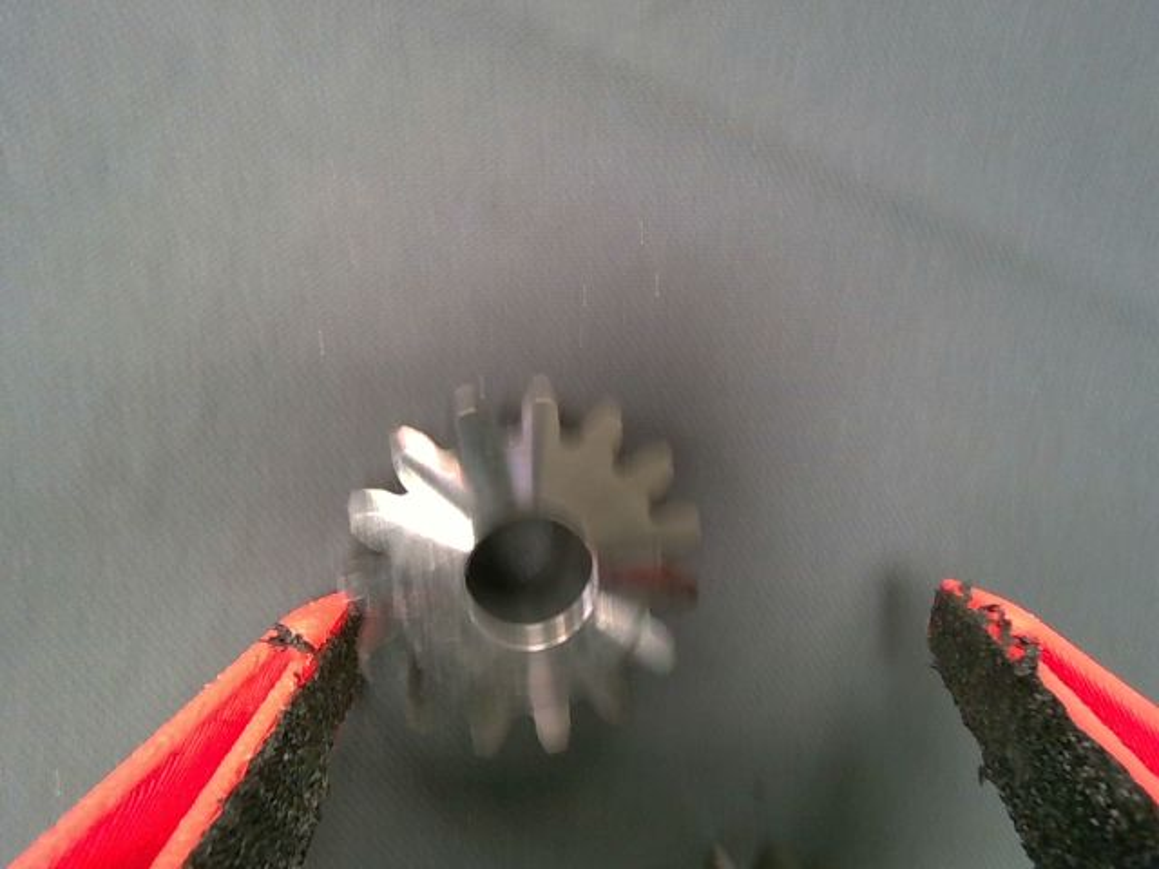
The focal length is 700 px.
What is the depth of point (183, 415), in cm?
9.7
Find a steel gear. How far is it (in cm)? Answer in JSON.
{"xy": [582, 524], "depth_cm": 8.5}
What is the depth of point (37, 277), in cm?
9.2
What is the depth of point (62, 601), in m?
0.094
